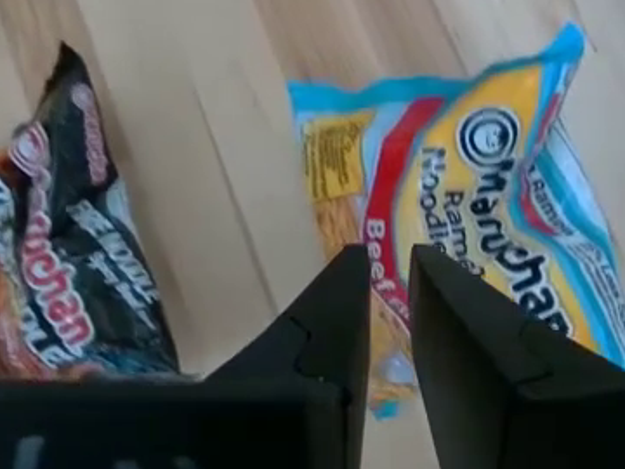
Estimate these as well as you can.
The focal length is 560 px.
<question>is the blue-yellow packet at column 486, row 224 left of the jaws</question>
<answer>no</answer>
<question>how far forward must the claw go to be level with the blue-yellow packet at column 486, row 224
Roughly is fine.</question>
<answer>0.08 m</answer>
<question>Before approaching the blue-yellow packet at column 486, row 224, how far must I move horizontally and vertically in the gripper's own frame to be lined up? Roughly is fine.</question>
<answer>0.04 m to the right and 0.03 m down</answer>
